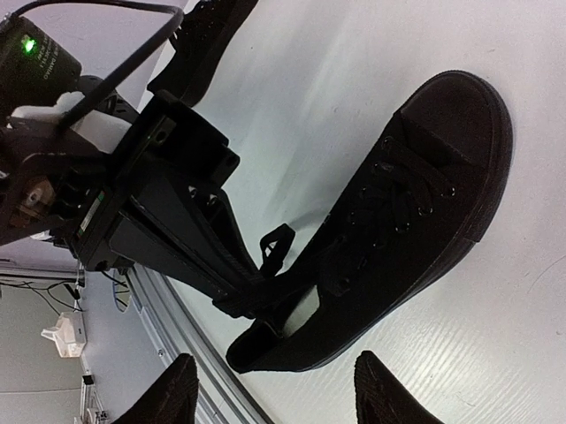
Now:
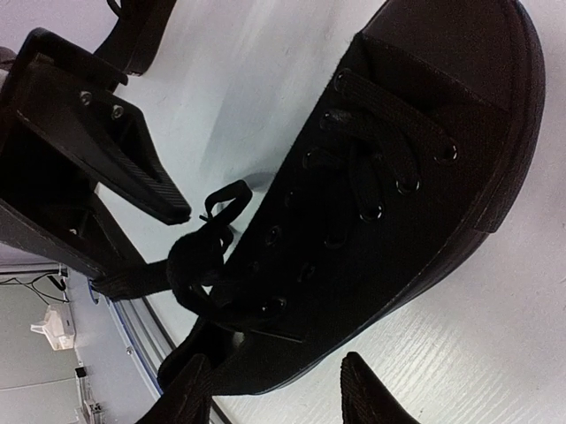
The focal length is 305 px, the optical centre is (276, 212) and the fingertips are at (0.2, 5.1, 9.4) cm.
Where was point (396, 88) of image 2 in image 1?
[421, 152]
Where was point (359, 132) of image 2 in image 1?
[398, 177]
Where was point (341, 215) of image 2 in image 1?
[385, 228]
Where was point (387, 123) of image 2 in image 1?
[415, 173]
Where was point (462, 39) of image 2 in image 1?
[462, 125]
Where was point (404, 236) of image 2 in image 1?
[422, 241]
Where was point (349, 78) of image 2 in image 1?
[393, 143]
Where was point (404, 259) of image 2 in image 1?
[422, 256]
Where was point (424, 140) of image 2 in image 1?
[436, 184]
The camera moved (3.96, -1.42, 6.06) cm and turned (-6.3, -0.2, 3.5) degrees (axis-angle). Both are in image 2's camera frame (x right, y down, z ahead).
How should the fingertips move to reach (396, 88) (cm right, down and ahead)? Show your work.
Same point in image 1: (421, 152)
Lens distortion: too large to triangulate
Depth by eye: about 9.0 cm
Right of the camera: about 4.0 cm
Down from the camera: about -4.1 cm
Offset = (right, down, depth) - fingertips = (4.0, -4.1, 9.0) - (0.2, 5.1, 9.4) = (3.8, -9.2, -0.4) cm
Is that point where the fingertips would close? no
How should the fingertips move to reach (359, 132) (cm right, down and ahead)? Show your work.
Same point in image 1: (398, 177)
Lens distortion: too large to triangulate
Depth by eye: about 9.8 cm
Right of the camera: about 2.8 cm
Down from the camera: about -2.7 cm
Offset = (right, down, depth) - fingertips = (2.8, -2.7, 9.8) - (0.2, 5.1, 9.4) = (2.6, -7.8, 0.4) cm
Is that point where the fingertips would close? no
